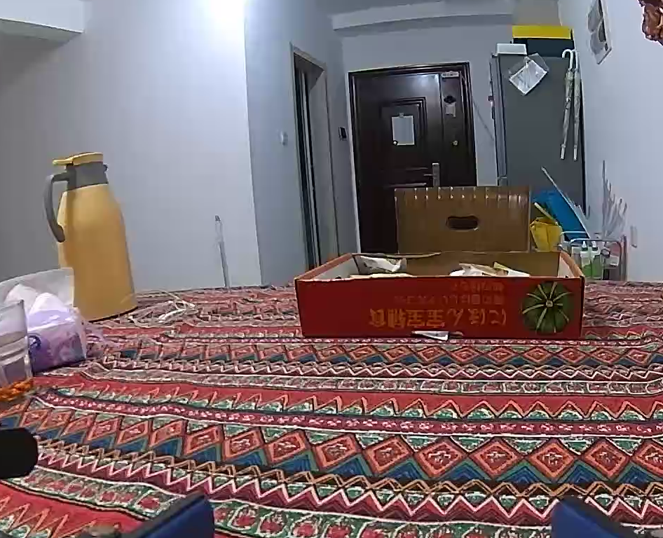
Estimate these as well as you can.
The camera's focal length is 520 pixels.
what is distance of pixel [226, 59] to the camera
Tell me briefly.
From where the picture was taken, pixel [226, 59] is about 3074 mm away.

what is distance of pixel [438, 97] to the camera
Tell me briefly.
From where the picture was taken, pixel [438, 97] is about 4854 mm away.

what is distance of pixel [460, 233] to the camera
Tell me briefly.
From where the picture was taken, pixel [460, 233] is about 1474 mm away.

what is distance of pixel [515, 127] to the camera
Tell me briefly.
From where the picture was taken, pixel [515, 127] is about 3092 mm away.

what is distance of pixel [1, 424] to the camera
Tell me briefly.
From where the picture was taken, pixel [1, 424] is about 431 mm away.

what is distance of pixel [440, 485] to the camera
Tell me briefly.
From where the picture was taken, pixel [440, 485] is about 279 mm away.

